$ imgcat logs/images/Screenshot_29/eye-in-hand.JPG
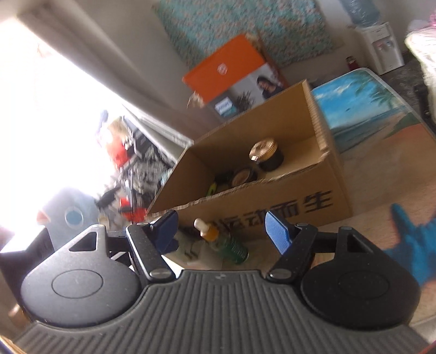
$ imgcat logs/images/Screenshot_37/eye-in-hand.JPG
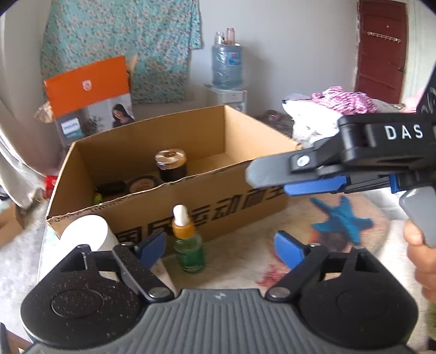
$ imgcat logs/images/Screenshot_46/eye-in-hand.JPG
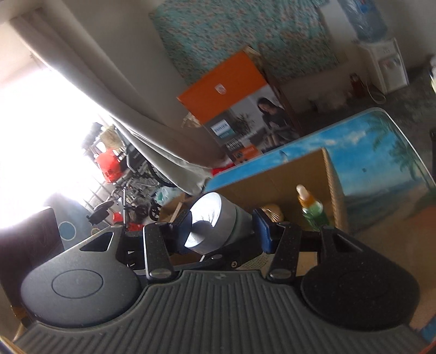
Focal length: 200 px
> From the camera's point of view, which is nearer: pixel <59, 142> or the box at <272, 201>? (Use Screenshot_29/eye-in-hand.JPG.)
box at <272, 201>
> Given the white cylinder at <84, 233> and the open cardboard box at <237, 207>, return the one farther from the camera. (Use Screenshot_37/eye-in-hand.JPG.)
open cardboard box
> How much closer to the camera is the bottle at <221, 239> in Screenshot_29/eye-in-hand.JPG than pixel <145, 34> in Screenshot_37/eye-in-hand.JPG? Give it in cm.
95.6
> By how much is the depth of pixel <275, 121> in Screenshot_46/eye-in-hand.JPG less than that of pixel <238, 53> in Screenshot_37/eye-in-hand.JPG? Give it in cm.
32.9
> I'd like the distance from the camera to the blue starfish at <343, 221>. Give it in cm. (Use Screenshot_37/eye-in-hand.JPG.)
29.2
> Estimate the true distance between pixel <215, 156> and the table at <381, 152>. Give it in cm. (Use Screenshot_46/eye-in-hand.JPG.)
136.5
